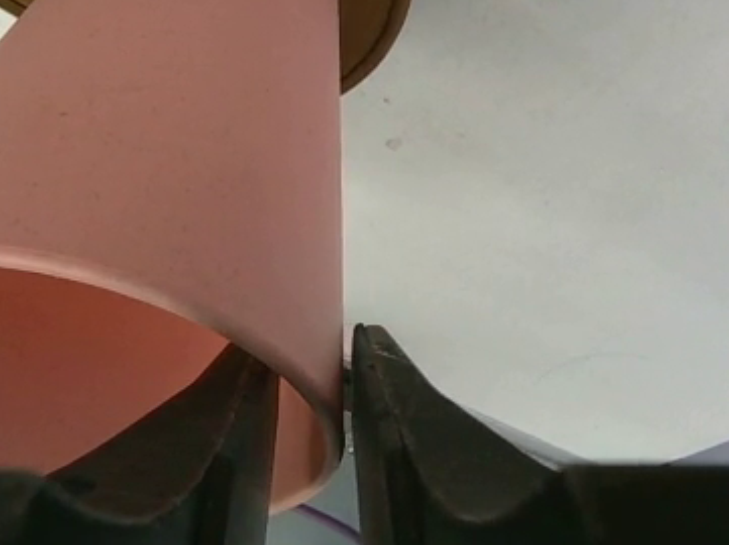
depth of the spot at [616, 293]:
35 cm
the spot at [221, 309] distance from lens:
10 cm
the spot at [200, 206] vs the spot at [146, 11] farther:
the spot at [146, 11]
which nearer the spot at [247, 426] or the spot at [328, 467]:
the spot at [247, 426]
